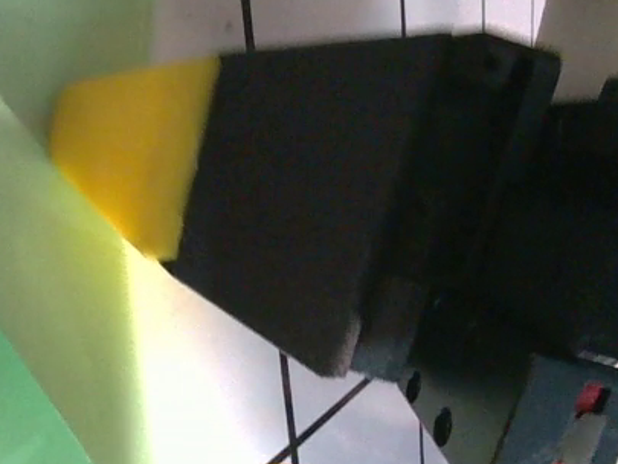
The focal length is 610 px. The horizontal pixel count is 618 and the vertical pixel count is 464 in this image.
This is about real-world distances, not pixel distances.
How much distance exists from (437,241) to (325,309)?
22mm

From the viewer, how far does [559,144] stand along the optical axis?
104mm

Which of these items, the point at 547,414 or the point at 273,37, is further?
the point at 273,37

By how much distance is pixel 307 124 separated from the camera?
0.308 ft

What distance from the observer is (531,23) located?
1.324ft

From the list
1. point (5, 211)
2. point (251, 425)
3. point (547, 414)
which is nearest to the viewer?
point (547, 414)

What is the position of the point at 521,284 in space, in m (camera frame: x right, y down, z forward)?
(0.032, 0.008, 0.092)

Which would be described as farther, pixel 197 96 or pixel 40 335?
pixel 40 335

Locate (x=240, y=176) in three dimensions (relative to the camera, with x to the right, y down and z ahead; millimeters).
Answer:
(-11, -9, 95)

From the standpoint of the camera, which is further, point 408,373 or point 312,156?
point 408,373

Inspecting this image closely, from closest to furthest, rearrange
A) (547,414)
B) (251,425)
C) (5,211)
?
1. (547,414)
2. (5,211)
3. (251,425)

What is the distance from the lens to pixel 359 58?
0.093m

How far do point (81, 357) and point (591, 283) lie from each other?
0.318ft

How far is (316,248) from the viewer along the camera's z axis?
0.319 feet

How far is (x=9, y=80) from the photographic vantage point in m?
0.109

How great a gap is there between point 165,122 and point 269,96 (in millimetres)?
17

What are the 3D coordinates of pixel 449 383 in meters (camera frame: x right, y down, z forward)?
(0.023, 0.025, 0.101)

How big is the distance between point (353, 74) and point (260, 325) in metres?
0.042

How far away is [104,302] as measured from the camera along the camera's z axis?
127mm

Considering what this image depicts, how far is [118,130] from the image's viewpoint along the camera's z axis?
0.101 m

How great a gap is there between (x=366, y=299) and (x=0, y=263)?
0.219ft

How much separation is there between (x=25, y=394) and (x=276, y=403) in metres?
0.087

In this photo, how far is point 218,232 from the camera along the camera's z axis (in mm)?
96
